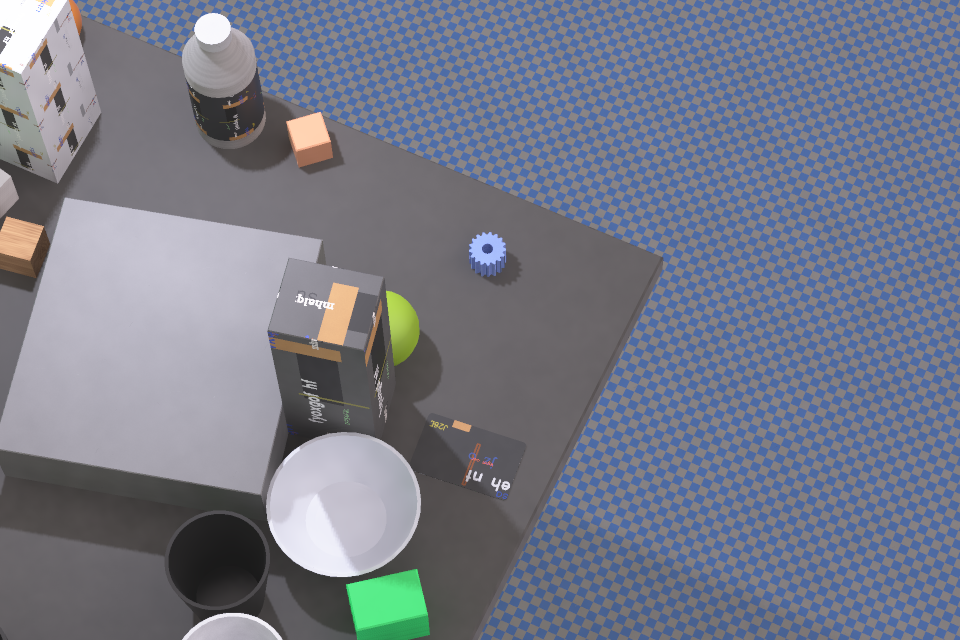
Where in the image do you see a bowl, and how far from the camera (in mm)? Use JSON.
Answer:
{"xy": [343, 504], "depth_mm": 2195}

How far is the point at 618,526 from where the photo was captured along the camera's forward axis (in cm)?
301.2

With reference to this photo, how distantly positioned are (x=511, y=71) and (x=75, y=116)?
3.416 feet

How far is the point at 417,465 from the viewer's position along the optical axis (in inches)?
87.08

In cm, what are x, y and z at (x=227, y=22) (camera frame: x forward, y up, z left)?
(221.9, 24.7, 20.9)

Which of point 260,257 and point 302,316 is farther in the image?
point 260,257

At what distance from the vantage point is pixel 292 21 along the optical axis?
10.817 feet

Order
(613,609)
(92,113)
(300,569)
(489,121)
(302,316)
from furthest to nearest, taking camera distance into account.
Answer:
(489,121) → (613,609) → (92,113) → (300,569) → (302,316)

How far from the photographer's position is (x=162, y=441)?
2160mm

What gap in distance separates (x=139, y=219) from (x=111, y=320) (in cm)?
9.5

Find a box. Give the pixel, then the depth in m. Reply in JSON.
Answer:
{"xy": [153, 360], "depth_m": 2.191}

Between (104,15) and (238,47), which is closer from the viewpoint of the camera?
(238,47)

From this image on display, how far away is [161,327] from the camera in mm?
2203

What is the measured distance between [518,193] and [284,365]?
1.131 m

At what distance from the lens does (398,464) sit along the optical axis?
2.179m

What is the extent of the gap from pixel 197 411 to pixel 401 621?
0.243 metres

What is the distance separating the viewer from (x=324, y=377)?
82.55 inches

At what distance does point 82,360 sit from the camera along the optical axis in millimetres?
2192

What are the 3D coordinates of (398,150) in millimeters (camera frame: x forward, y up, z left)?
(2338, 148, 71)
